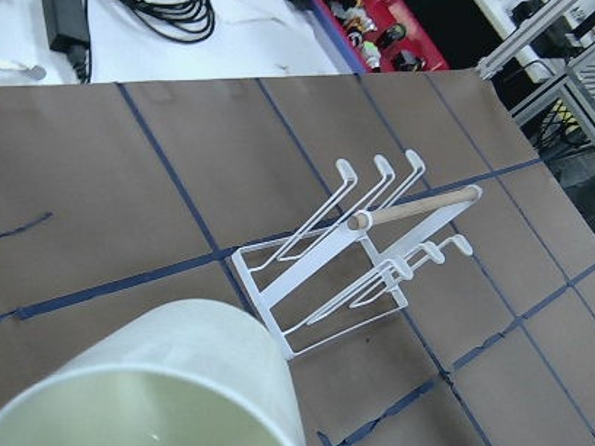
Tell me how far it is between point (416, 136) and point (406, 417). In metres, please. 0.616 metres.
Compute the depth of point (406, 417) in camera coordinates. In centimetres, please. 77.4 centimetres.
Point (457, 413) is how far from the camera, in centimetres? 83.3 centimetres.
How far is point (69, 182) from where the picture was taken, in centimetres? 68.9 centimetres.
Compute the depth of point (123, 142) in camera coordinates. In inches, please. 30.5 inches.
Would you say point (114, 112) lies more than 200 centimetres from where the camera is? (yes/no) No.
